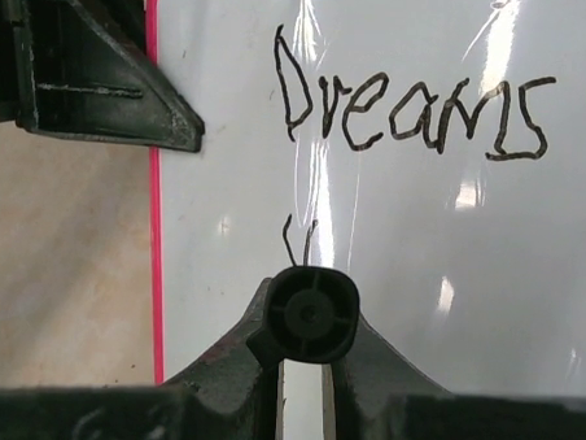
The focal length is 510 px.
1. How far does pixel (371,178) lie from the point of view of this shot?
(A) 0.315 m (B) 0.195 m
B
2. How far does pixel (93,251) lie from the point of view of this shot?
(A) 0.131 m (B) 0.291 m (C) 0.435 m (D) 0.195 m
C
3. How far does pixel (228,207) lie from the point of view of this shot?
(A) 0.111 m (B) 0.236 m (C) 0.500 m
B
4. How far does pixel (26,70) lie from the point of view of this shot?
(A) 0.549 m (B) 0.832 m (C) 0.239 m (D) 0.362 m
C
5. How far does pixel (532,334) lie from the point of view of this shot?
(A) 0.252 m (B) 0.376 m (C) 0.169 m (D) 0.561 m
C
